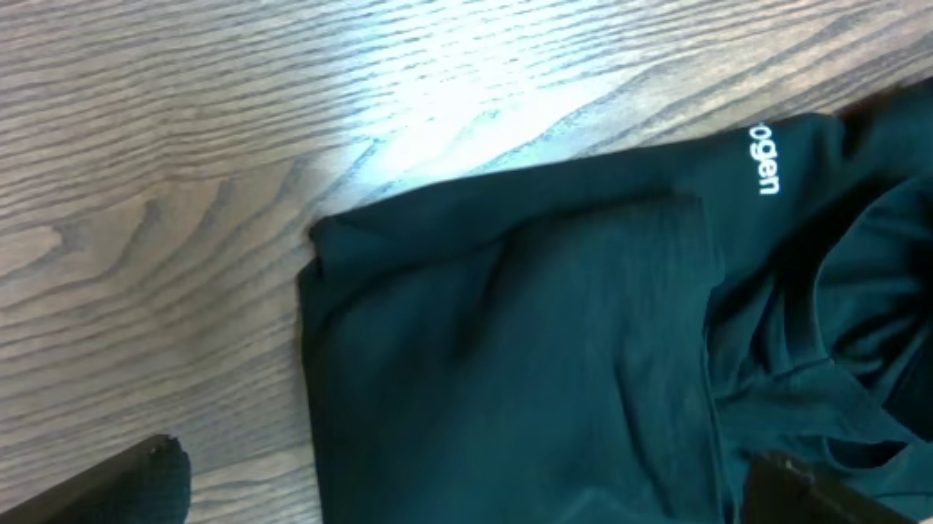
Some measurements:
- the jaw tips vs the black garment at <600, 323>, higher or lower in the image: lower
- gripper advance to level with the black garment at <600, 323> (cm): 12.5
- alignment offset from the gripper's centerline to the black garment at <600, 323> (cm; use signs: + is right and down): (5.2, 5.0)
